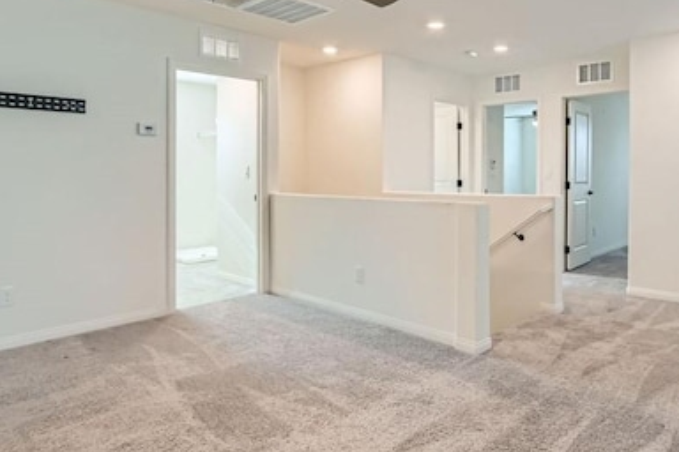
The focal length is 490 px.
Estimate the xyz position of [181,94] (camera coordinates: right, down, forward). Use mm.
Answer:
(-2285, -1973, 7366)

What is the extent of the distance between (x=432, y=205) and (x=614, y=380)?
1.55 meters

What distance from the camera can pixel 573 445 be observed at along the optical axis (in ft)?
7.08

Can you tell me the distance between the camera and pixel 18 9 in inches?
139

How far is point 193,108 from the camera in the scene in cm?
750

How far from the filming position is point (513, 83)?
19.7ft

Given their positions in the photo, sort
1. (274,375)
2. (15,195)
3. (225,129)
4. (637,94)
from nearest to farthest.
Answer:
(274,375), (15,195), (637,94), (225,129)

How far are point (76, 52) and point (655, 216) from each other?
5.14 metres

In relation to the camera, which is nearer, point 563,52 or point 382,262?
point 382,262

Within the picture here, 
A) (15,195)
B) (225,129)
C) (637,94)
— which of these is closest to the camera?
(15,195)

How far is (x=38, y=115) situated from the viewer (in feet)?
12.0

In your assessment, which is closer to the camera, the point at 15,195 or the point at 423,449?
the point at 423,449

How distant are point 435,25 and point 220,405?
3393 millimetres

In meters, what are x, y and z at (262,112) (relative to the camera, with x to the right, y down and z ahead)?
(-0.74, -1.15, 4.91)

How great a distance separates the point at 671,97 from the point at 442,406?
3673 mm

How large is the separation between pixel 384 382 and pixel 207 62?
3152mm

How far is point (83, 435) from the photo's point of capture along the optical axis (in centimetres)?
250

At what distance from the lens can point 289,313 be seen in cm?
435

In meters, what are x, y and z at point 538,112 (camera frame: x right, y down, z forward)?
(2.51, -1.43, 5.79)

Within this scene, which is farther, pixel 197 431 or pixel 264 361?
pixel 264 361

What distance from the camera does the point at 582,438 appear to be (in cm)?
220

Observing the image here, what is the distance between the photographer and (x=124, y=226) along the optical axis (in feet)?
13.6

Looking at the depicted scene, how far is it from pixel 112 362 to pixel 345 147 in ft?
11.1
